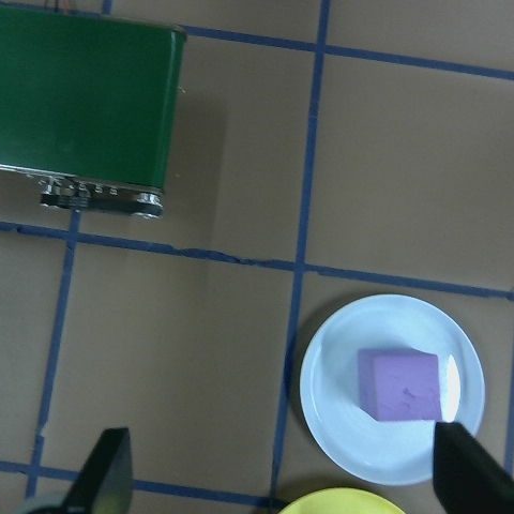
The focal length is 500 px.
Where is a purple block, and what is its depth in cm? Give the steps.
Position in the image: (399, 389)
Edge pixels: (359, 385), (439, 385)
Size in pixels = 439 - 359 = 80 px
Real size ≈ 7.7 cm
Distance = focal length × real size / size in pixels = 500 × 7.7 / 80 = 48.1 cm
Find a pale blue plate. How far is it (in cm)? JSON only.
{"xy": [336, 429], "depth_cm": 51.0}
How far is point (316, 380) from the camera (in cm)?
51.3
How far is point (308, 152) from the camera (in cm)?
53.7
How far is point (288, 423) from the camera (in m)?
0.514
